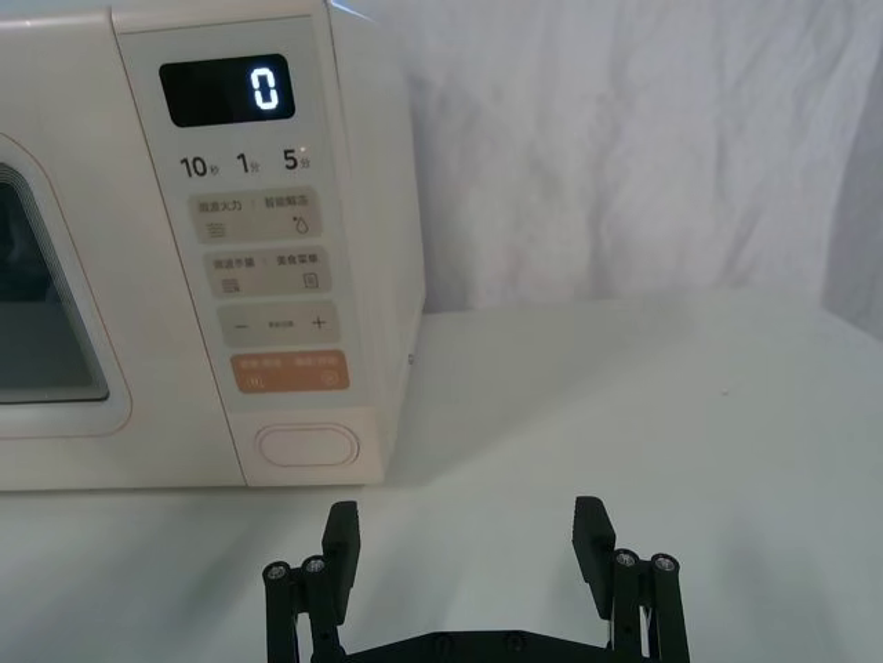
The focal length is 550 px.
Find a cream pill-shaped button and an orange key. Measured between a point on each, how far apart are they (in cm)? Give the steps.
Cream pill-shaped button: pixel (306, 445), depth: about 29.2 cm
Orange key: pixel (291, 370), depth: about 27.1 cm
Difference across the image: about 4.1 cm
Depth difference = 29.2 - 27.1 = 2.1 cm
Distance = sqrt(difference across the image^2 + depth difference^2) = sqrt(4.1^2 + 2.1^2) = 4.6 cm
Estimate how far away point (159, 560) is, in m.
0.28
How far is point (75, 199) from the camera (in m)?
0.24
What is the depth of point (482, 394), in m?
0.40
